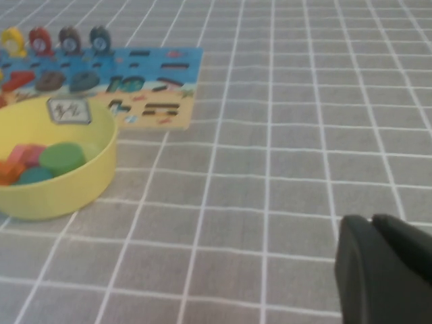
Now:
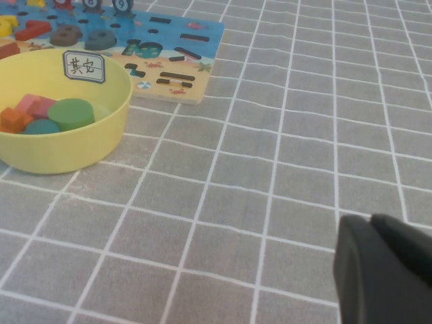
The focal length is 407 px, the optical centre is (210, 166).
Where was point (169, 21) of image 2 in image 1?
[148, 53]
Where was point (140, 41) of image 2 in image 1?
[123, 76]
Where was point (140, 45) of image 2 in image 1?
[123, 80]
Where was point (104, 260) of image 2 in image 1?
[110, 297]
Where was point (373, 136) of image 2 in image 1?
[361, 139]
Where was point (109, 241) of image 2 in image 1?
[112, 278]
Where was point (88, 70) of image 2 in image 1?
[73, 114]
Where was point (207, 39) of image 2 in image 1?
[187, 65]
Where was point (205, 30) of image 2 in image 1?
[185, 56]
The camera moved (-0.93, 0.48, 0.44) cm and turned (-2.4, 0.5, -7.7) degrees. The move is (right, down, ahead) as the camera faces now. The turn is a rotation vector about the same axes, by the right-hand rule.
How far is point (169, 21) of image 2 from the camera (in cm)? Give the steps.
Match in image 1: (148, 53)
Lens distortion: small
With the camera's turn undone = (148, 53) rotated by (2.4, -0.5, 7.7) degrees = (161, 27)
Parallax in x = 161 - 169 = -8 px, too small to triangulate
Depth by eye: about 49.8 cm
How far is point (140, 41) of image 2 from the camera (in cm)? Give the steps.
Match in image 1: (123, 76)
Lens distortion: small
With the camera's turn undone = (123, 76) rotated by (2.4, -0.5, 7.7) degrees = (132, 47)
Parallax in x = 132 - 140 = -8 px, too small to triangulate
Depth by eye: about 45.3 cm
